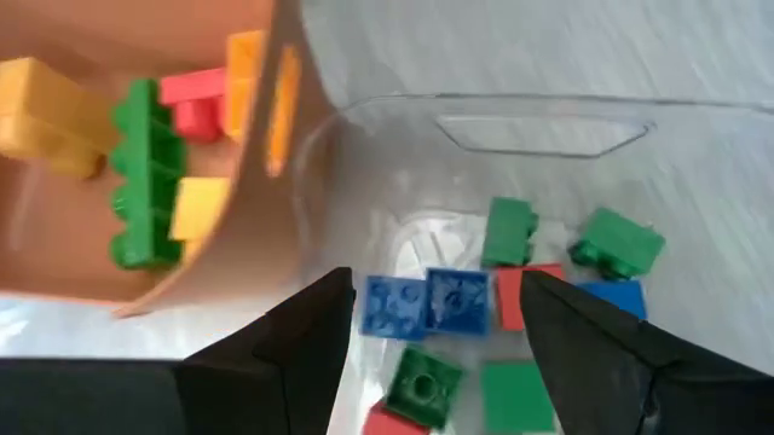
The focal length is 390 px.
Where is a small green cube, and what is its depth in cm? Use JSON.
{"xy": [426, 382], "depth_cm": 19.5}
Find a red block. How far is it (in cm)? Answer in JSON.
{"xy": [509, 273], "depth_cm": 19.4}
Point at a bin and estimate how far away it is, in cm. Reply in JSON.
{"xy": [109, 42], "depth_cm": 27.0}
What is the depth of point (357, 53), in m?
0.278
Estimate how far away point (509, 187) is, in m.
0.236
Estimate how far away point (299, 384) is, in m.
0.067
